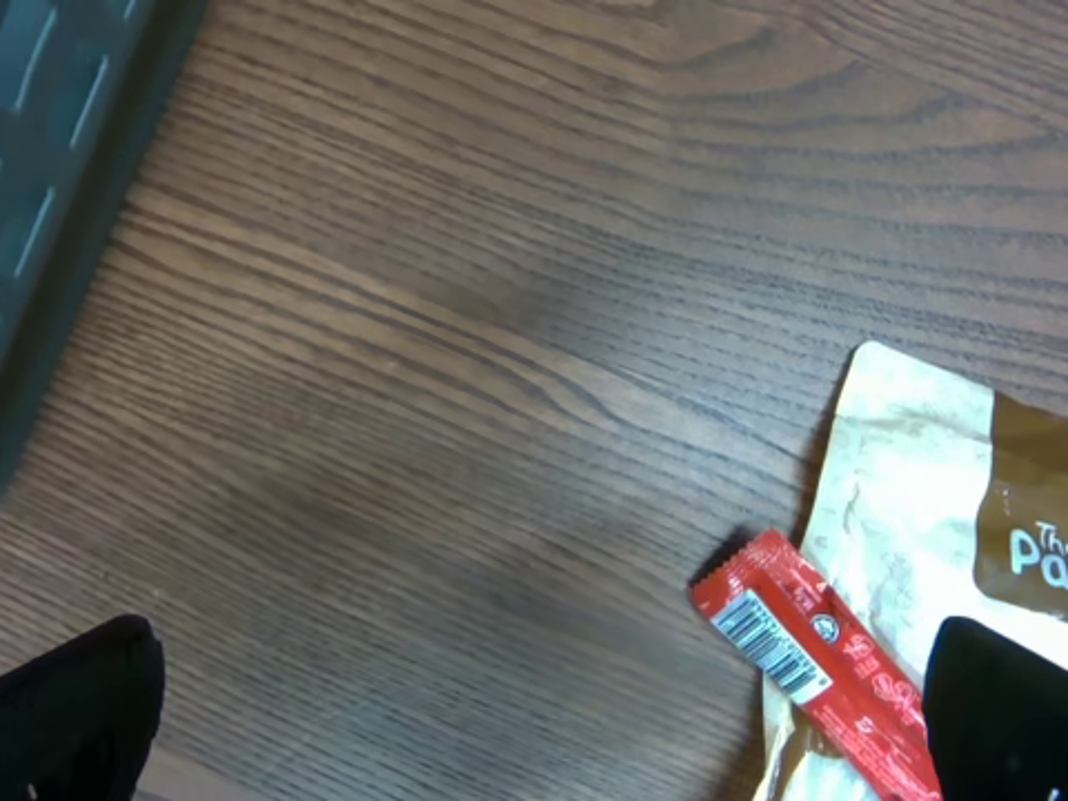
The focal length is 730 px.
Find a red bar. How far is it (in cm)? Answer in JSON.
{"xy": [797, 655], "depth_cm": 20.2}
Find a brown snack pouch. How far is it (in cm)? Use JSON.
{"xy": [1033, 555], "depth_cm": 19.7}
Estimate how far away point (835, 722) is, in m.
0.197
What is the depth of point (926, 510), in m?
0.202
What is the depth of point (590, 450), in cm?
22.3
